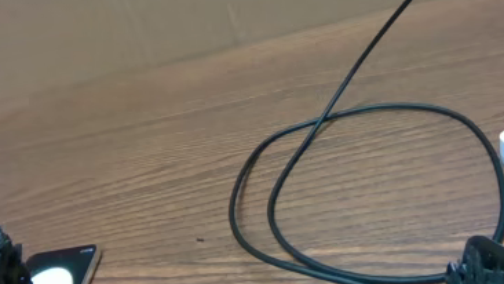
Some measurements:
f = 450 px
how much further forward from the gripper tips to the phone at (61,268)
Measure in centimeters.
Looks like 19.6 centimeters.
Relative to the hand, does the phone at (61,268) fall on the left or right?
Hmm, left.
